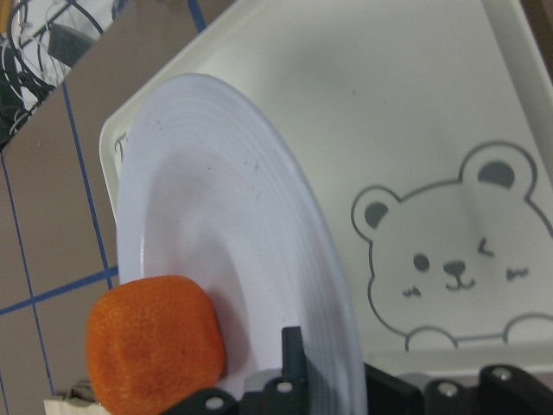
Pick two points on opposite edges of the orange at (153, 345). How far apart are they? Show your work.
Physical size: about 9.0 cm
Opposite edges: (87, 361), (220, 330)
Size in the image = sqrt((220 - 87)^2 + (361 - 330)^2) = 137 px
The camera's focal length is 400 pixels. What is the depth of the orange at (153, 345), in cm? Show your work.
Distance from the camera = focal length * physical size / size in the image = 400 * 9.0 / 137 = 26.3 cm
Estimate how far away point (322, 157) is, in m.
0.27
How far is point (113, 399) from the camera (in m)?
0.25
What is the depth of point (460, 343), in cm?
22.4
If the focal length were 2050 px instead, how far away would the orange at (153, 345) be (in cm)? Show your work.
Distance from the camera = focal length * physical size / size in the image = 2050 * 9.0 / 137 = 134.7 cm
